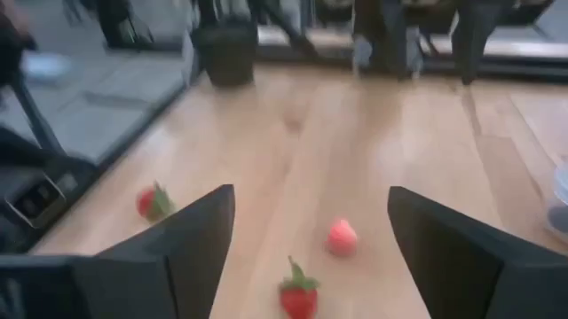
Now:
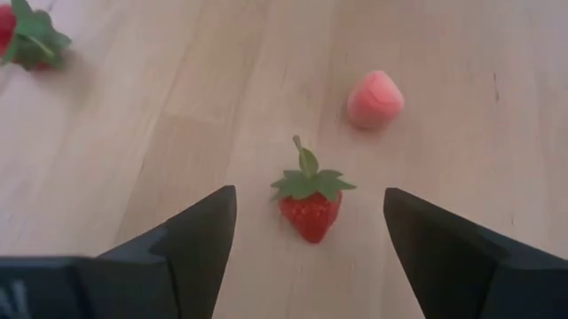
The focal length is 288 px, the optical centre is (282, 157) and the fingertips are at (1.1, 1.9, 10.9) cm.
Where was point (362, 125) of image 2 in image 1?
[335, 253]
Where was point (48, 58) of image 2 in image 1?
[162, 214]
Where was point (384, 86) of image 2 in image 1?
[344, 227]
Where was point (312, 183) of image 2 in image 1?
[296, 281]
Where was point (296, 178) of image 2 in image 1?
[289, 281]
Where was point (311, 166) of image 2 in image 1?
[297, 272]
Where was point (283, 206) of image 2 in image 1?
[280, 298]
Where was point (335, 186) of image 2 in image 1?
[311, 285]
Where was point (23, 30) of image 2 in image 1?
[156, 200]
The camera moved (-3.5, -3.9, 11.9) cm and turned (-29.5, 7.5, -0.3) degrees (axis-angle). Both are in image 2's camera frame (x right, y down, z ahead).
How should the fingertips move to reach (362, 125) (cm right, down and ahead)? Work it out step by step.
Match in image 1: (335, 253)
Lens distortion: small
Corrected for the turn = (335, 253) rotated by (29.5, -7.5, 0.3) degrees = (295, 100)
Parallax in x = 295 - 362 = -67 px
Pixels from centre = 295 - 282 = 13 px
Depth = (focal length × move right - pixels from centre × move ahead) / parallax = (288 × (-3.5) - 13 × 11.9) / (-67) = (-1008 - 154.7) / (-67) = -1162.7 / (-67) = 17.4 cm
Right of the camera = (x - centre x) × depth / focal length = (362 - 282) × 17.4 / 288 = 4.8 cm
Down from the camera = (y - centre y) × depth / focal length = (125 - 157) × 17.4 / 288 = -1.9 cm
From the fingertips = (right, down, depth) - fingertips = (4.8, -1.9, 17.4) - (1.1, 1.9, 10.9) = (3.7, -3.8, 6.5) cm
Between the fingers? no
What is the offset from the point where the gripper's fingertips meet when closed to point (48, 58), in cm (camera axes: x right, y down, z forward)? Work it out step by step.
Match in image 1: (162, 214)
Lens distortion: small
Corrected for the turn = (162, 214) rotated by (29.5, -7.5, 0.3) degrees = (109, 59)
Parallax in x = 109 - 48 = 61 px
Pixels from centre = 109 - 282 = -173 px
Depth = (focal length × move right - pixels from centre × move ahead) / parallax = (288 × (-3.5) - (-173) × 11.9) / 61 = (-1008 - (-2058.7)) / 61 = 1050.7 / 61 = 17.2 cm
Right of the camera ≈ -14.2 cm
Down from the camera ≈ -6.0 cm
From the fingertips = (right, down, depth) - fingertips = (-14.2, -6.0, 17.2) - (1.1, 1.9, 10.9) = (-15.3, -7.9, 6.3) cm
Between the fingers? no
